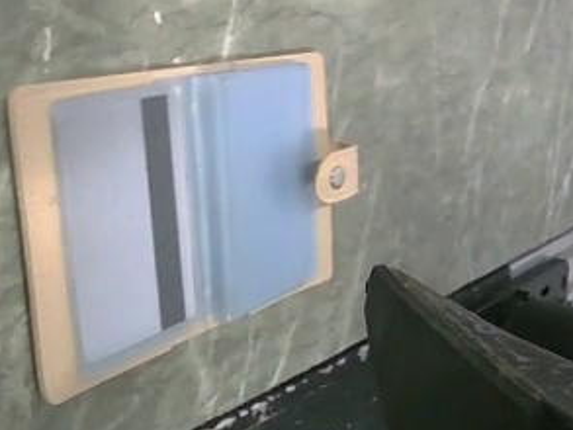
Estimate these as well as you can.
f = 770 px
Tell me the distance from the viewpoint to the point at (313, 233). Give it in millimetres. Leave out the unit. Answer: 345
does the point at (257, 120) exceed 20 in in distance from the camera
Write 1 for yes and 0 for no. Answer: 0
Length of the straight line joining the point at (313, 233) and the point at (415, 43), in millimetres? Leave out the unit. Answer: 129
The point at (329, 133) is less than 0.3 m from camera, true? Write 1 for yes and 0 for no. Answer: 0
